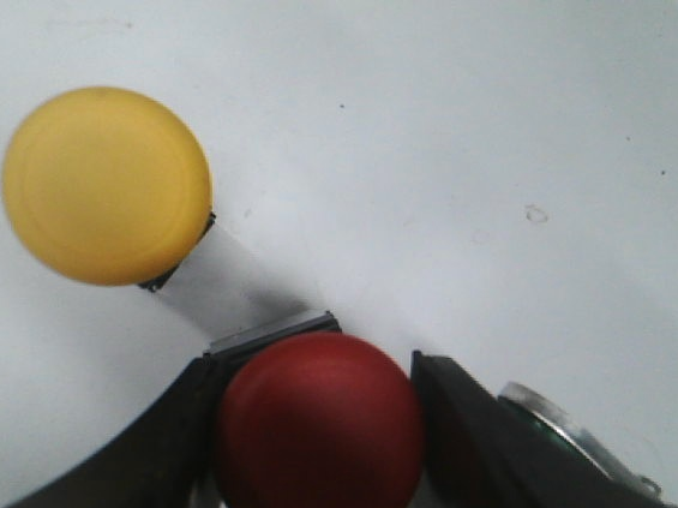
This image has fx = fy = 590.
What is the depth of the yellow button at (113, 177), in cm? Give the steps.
Real span ≈ 3.8 cm
Edge pixels: (43, 262), (169, 111)
Apparent span = sqrt((169 - 43)^2 + (262 - 111)^2) = 197 px
Distance from the camera = focal length * real span / apparent span = 590 * 3.8 / 197 = 11.4 cm
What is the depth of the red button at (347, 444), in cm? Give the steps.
Real span ≈ 3.7 cm
Edge pixels: (216, 444), (423, 444)
Apparent span = 423 - 216 = 207 px
Distance from the camera = focal length * real span / apparent span = 590 * 3.7 / 207 = 10.5 cm
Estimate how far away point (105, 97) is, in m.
0.113
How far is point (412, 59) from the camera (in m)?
0.206
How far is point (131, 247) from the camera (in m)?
0.114
